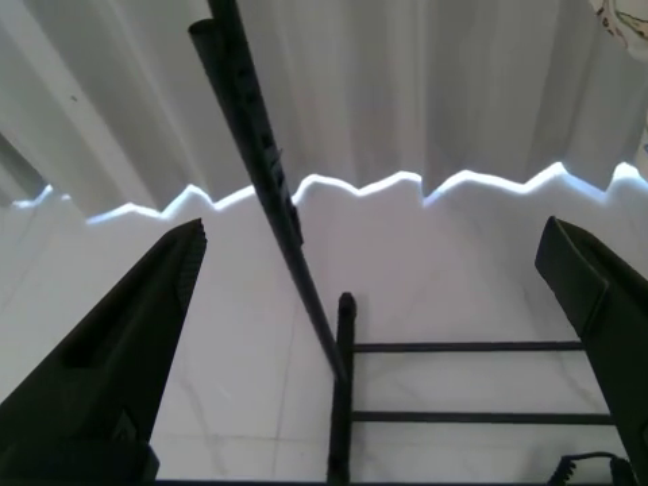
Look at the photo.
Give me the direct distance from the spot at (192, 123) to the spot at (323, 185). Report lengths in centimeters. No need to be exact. 37
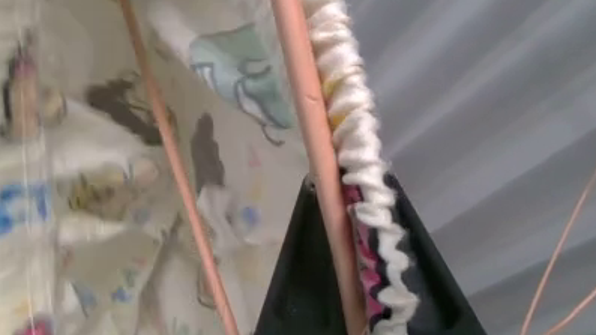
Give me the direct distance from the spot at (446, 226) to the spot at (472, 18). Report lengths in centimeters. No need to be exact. 52
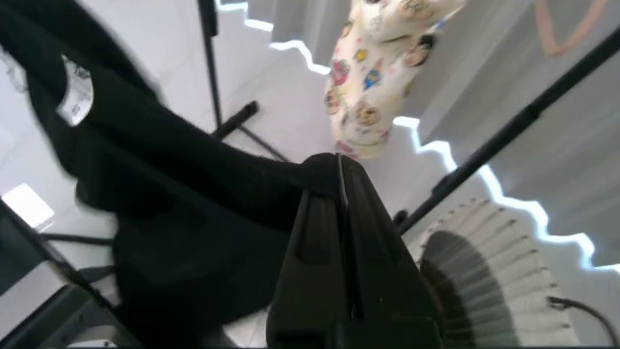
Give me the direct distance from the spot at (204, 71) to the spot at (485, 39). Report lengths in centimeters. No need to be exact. 103
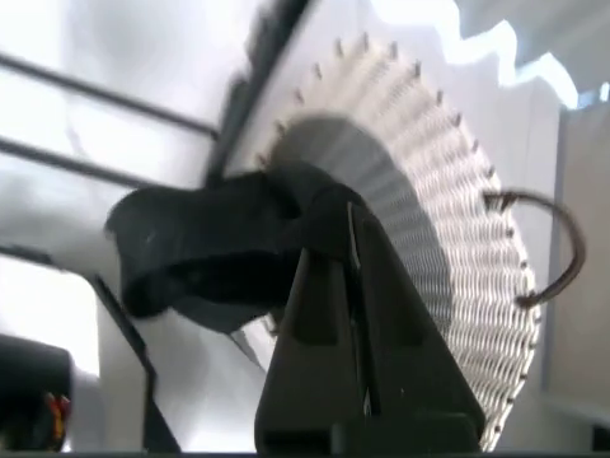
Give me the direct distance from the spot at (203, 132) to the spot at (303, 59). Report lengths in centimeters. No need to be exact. 28
